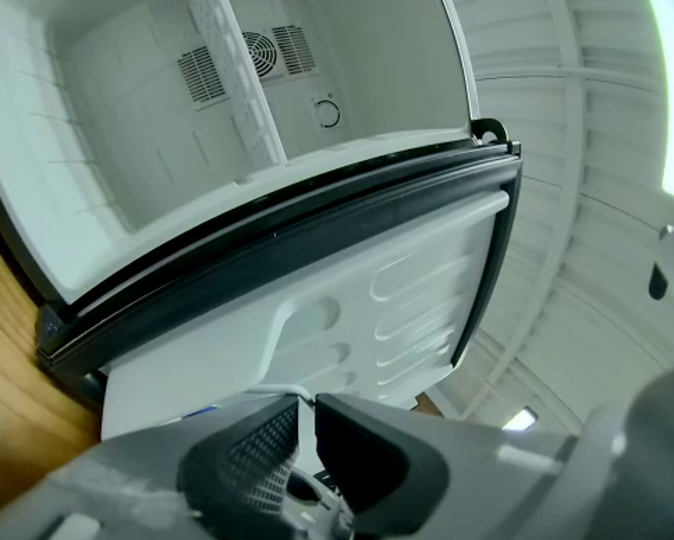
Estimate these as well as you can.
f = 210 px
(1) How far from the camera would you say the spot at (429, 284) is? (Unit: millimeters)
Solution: 203 mm
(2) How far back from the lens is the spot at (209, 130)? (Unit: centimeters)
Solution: 25.1 cm
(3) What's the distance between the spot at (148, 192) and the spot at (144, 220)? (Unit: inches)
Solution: 1.8 in
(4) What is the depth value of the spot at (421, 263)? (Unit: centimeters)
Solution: 18.3 cm
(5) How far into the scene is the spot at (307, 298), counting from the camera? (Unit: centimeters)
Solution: 11.9 cm
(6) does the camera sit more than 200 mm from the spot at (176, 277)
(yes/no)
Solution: no
